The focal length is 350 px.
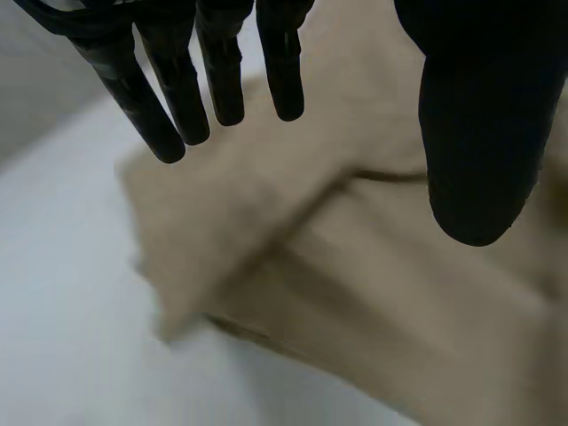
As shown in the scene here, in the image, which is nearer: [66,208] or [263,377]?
[263,377]

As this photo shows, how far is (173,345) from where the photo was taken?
259 millimetres

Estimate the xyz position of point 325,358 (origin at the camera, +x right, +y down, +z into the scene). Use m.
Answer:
(0.026, 0.090, 0.221)

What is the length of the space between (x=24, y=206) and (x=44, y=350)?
0.280m

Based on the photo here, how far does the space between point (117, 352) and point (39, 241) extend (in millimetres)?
225

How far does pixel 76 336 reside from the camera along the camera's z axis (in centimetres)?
29.5

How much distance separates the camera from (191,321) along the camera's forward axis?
26.7cm

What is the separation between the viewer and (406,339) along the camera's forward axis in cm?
21.4

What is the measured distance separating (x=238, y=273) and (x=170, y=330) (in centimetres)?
6.7

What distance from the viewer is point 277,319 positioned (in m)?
0.248

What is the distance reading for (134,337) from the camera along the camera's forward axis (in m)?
0.275

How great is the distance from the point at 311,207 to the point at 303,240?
0.114 ft

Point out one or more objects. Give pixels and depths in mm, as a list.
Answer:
- tan cloth (354,267): 254 mm

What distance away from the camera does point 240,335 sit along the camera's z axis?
24.6 cm

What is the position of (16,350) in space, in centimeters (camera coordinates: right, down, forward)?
(-23.9, 12.0, 30.8)

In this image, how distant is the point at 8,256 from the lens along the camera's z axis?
0.411m

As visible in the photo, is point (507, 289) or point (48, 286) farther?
point (48, 286)

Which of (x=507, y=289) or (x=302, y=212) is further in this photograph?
(x=302, y=212)
